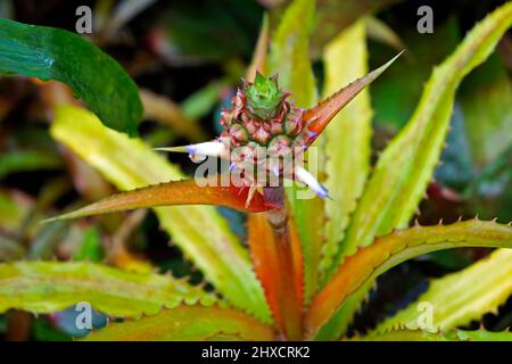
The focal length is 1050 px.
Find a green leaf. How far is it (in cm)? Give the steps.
Pixel: (345, 137)
Endpoints: (327, 269), (356, 23)
Apparent span = √((356 - 327)² + (269 - 23)²) = 248 px
Real span ≈ 16.3 cm
Distance = focal length × real span / apparent span = 1050 × 16.3 / 248 = 69.0 cm
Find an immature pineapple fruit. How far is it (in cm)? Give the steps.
Pixel: (261, 138)
Endpoints: (221, 116), (327, 191)
Apparent span = √((327 - 221)² + (191 - 116)²) = 130 px
Real span ≈ 6.1 cm
Distance = focal length × real span / apparent span = 1050 × 6.1 / 130 = 49.3 cm
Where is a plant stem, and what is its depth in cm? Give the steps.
Pixel: (286, 269)
Endpoints: (275, 188), (294, 339)
Apparent span = √((294 - 275)² + (339 - 188)²) = 152 px
Real span ≈ 8.5 cm
Distance = focal length × real span / apparent span = 1050 × 8.5 / 152 = 58.7 cm
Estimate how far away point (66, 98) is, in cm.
85.9
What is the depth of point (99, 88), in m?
0.577
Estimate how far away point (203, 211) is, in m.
0.686
